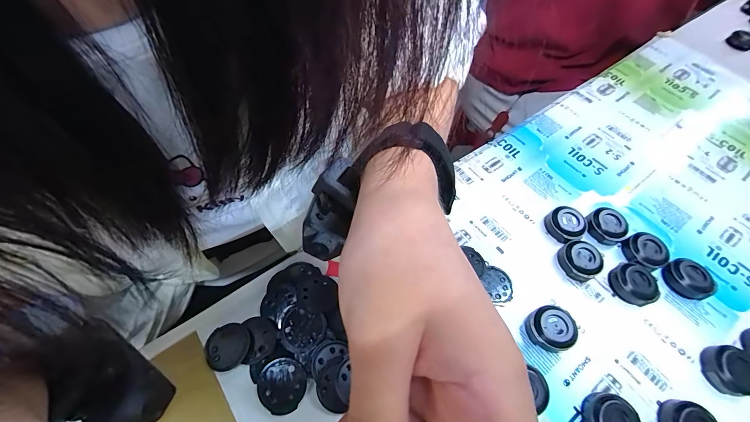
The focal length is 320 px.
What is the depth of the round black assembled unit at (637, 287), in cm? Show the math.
Edge pixels: (608, 283), (657, 283)
True size ~ 3.7 cm
Size in pixels = 657 - 608 = 49 px
Depth = focal length * true size / size in pixels = 320 * 3.7 / 49 = 24.2 cm
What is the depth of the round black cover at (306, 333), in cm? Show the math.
Edge pixels: (279, 330), (326, 330)
True size ~ 3.2 cm
Size in pixels = 326 - 279 = 47 px
Depth = focal length * true size / size in pixels = 320 * 3.2 / 47 = 21.8 cm
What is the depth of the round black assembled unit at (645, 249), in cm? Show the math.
Edge pixels: (621, 241), (669, 259)
True size ~ 4.1 cm
Size in pixels = sqrt((669 - 621)**2 + (259 - 241)**2) = 51 px
Depth = focal length * true size / size in pixels = 320 * 4.1 / 51 = 25.7 cm
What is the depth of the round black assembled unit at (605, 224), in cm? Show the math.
Edge pixels: (588, 226), (628, 226)
True size ~ 3.4 cm
Size in pixels = 628 - 588 = 40 px
Depth = focal length * true size / size in pixels = 320 * 3.4 / 40 = 27.2 cm
